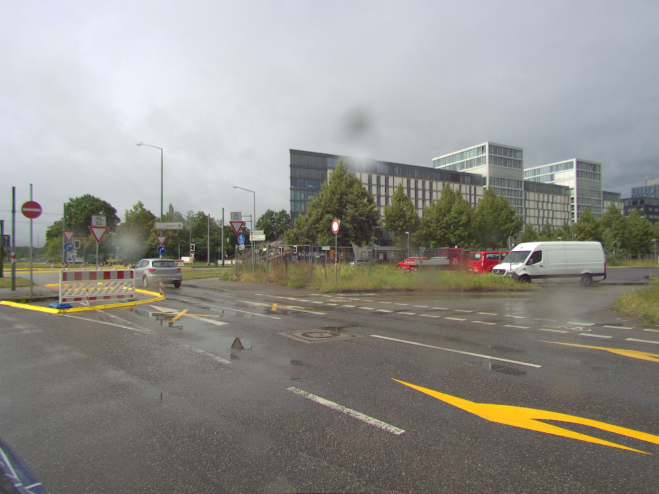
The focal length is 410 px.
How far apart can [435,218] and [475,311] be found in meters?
53.8

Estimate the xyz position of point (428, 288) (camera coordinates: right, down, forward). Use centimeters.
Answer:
(452, 186, 1887)

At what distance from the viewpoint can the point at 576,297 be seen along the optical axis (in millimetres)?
23410

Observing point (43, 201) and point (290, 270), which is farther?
point (290, 270)

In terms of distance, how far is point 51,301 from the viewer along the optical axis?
13560 millimetres

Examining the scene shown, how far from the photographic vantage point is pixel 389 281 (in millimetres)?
19099

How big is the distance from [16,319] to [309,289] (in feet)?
35.3

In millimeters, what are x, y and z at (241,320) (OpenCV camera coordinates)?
(-5633, 4582, 26328)

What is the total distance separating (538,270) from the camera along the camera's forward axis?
22759mm

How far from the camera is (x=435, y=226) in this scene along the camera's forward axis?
63.3m

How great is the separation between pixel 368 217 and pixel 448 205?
55.8 ft

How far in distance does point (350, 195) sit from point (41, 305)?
4396 cm

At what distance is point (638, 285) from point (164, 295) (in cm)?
1622

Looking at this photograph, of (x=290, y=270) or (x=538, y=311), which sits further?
(x=538, y=311)

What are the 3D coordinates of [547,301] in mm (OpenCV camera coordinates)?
(12090, 2916, 22867)

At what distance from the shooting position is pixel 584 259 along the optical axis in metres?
23.7

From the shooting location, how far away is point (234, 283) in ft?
75.0

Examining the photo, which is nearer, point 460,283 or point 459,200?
point 460,283

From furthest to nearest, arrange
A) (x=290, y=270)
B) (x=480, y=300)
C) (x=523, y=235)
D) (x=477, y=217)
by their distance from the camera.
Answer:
(x=523, y=235)
(x=477, y=217)
(x=290, y=270)
(x=480, y=300)

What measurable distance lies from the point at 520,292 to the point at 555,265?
4.93 m

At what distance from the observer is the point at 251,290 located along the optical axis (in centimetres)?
1867

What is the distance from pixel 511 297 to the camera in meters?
20.1

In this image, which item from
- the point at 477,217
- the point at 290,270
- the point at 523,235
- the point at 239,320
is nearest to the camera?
the point at 290,270
